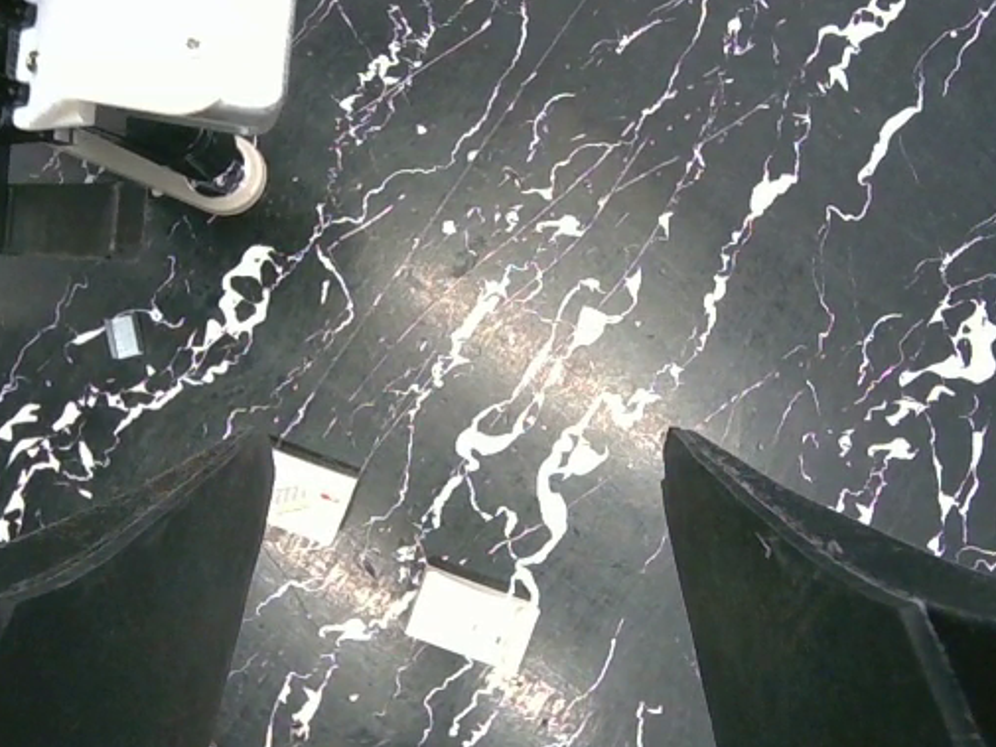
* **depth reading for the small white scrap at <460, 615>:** 34.1 centimeters.
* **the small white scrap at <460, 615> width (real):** 3.0 centimeters.
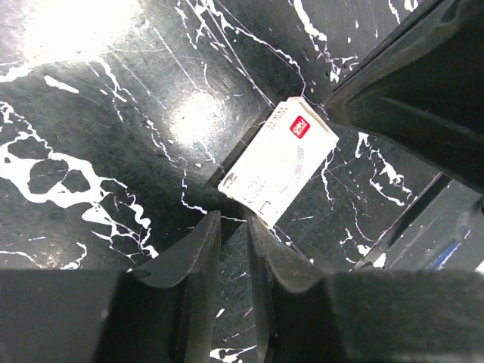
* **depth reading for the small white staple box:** 13.6 centimeters.
